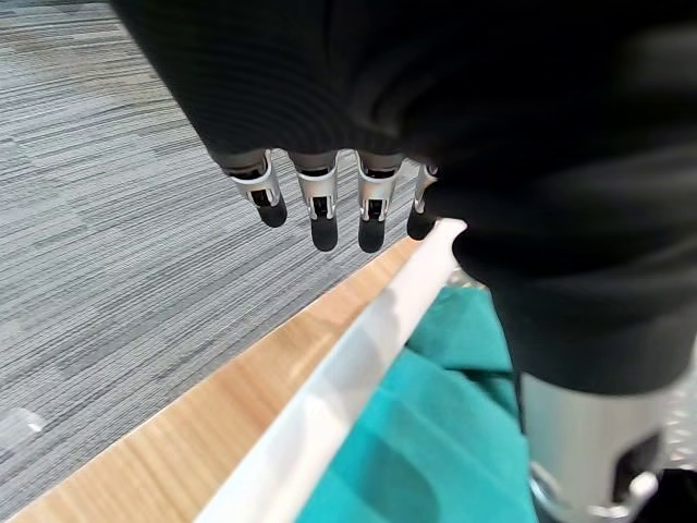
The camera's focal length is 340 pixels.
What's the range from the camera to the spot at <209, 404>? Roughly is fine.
Depth: 17 centimetres.

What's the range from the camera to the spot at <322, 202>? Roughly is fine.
Depth: 16 centimetres.

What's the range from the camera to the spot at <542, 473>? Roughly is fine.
Depth: 8 centimetres.

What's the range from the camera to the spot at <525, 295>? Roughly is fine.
Depth: 6 centimetres.

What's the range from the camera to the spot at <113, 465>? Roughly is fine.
Depth: 14 centimetres.

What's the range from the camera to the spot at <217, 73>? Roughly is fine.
Depth: 6 centimetres.

